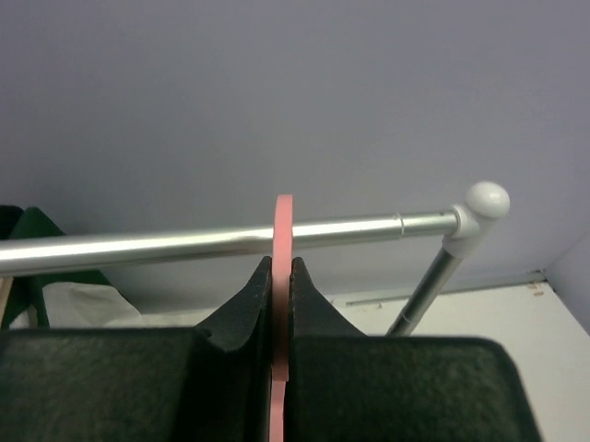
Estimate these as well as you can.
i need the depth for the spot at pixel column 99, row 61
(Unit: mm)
Depth: 336 millimeters.
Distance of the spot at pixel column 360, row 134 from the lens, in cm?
46.6 centimeters from the camera.
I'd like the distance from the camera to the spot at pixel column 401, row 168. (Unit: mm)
Around 528 millimeters.
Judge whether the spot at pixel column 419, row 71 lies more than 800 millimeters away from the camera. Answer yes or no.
No
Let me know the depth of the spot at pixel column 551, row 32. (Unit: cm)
Its depth is about 42.0 centimeters.
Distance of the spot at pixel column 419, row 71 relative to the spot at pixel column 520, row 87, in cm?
I'd say 15.8 centimeters.
